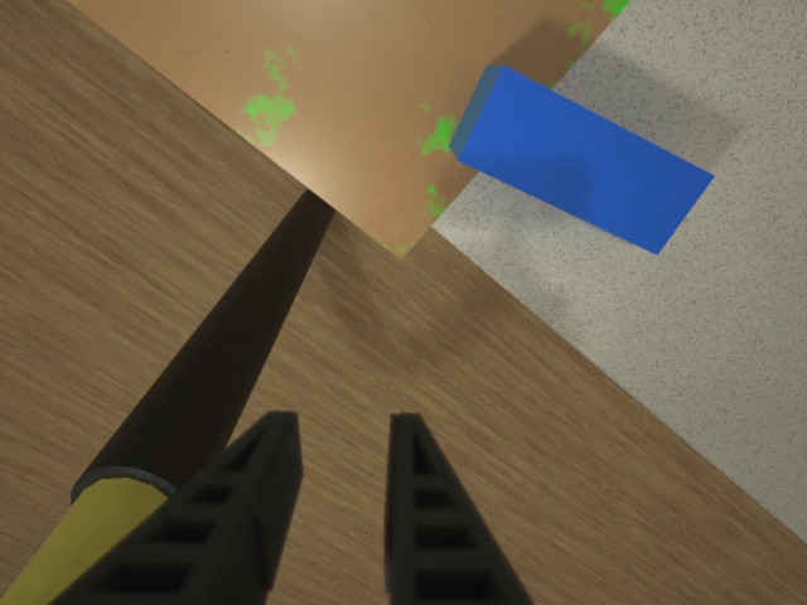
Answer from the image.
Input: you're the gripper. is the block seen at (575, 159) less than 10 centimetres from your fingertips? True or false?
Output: false
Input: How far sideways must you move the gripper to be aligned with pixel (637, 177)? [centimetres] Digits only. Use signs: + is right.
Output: 11.8
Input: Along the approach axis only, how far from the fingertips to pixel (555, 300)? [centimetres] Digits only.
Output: 22.5
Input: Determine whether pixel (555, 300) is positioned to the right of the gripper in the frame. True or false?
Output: true
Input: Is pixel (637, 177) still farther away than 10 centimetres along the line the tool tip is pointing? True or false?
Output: true
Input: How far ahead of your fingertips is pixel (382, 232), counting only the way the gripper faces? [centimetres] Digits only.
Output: 22.0
